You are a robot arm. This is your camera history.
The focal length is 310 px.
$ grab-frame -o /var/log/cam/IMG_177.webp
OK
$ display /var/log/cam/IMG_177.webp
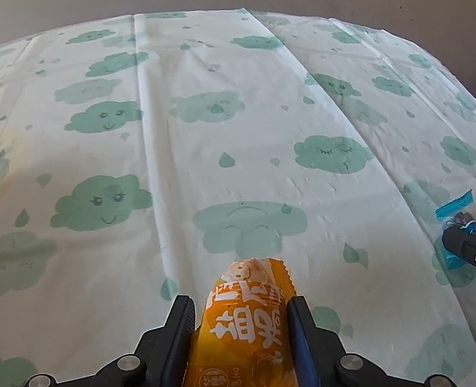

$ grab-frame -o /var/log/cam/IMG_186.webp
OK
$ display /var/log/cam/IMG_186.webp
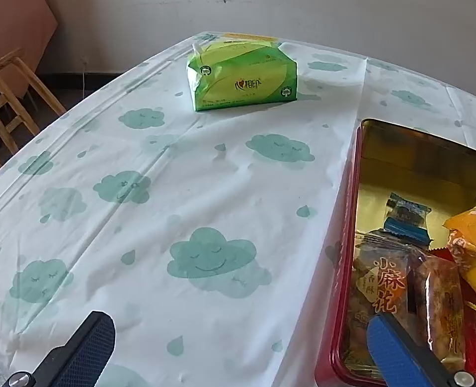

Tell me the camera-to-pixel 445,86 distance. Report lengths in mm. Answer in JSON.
{"answer_mm": 478}
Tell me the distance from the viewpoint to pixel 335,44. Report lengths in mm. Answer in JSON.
{"answer_mm": 1117}
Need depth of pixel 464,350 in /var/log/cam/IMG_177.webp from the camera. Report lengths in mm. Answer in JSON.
{"answer_mm": 142}
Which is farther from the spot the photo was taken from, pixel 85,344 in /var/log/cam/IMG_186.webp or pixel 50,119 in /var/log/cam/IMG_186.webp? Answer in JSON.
{"answer": "pixel 50,119 in /var/log/cam/IMG_186.webp"}
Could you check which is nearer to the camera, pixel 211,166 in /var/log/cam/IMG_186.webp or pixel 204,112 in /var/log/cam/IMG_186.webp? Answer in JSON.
{"answer": "pixel 211,166 in /var/log/cam/IMG_186.webp"}
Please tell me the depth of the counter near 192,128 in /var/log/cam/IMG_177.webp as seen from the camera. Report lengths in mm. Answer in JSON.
{"answer_mm": 236}
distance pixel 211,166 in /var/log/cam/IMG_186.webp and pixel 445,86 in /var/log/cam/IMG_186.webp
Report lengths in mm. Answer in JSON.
{"answer_mm": 506}
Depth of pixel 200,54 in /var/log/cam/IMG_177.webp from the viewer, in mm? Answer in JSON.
{"answer_mm": 323}
